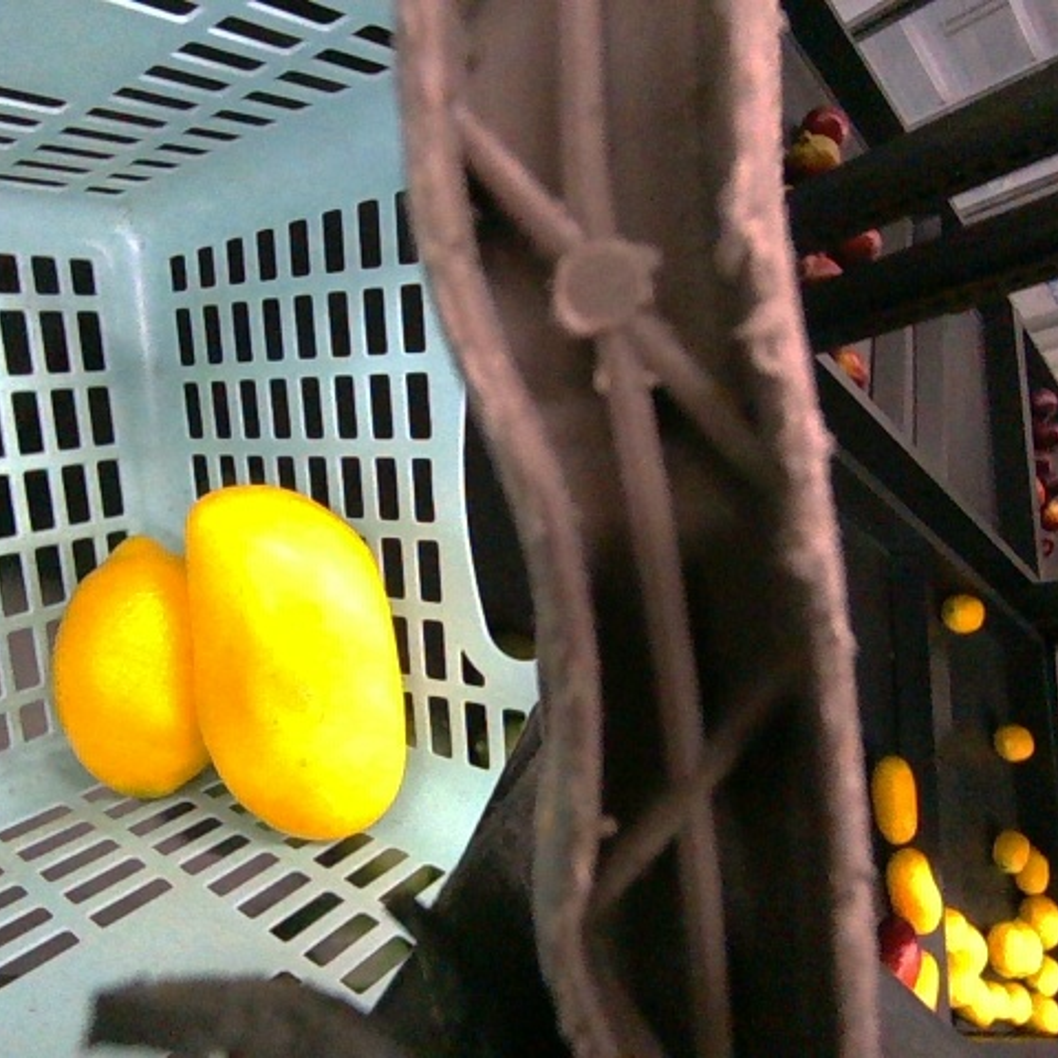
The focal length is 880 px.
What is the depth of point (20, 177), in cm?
26.5
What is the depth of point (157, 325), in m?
0.315
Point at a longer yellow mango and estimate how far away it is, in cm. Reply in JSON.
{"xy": [294, 664], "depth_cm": 26.3}
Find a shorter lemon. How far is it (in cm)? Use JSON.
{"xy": [131, 664], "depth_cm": 27.3}
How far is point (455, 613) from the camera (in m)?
0.279
